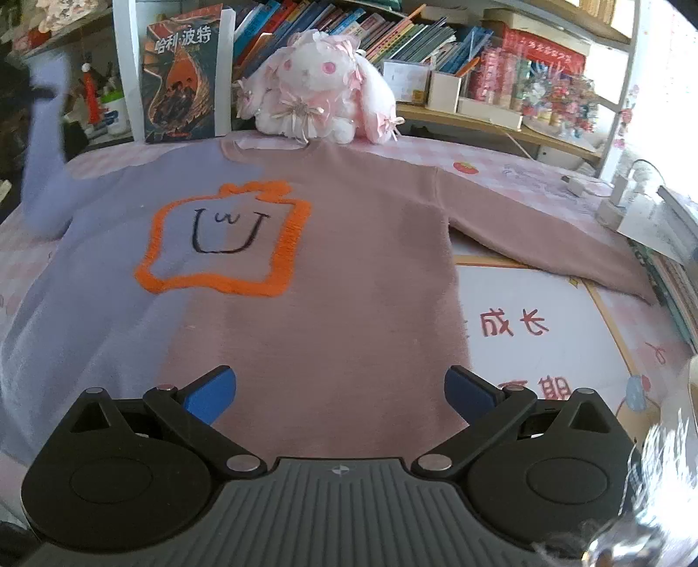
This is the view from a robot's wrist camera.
Question: How far apart, point to point, are the surface at 100,238 and the surface at 341,297 in mm?
Answer: 247 millimeters

Question: For the surface at 350,139 and the surface at 100,238, how much farther from the camera is the first in mm?
Answer: 181 millimeters

Question: Okay, the surface at 454,31 versus the surface at 414,425: which one's closer to the camera?
Answer: the surface at 414,425

Question: What's the additional depth of the surface at 485,265 compared with the surface at 341,297 in mm?
Answer: 46 millimeters

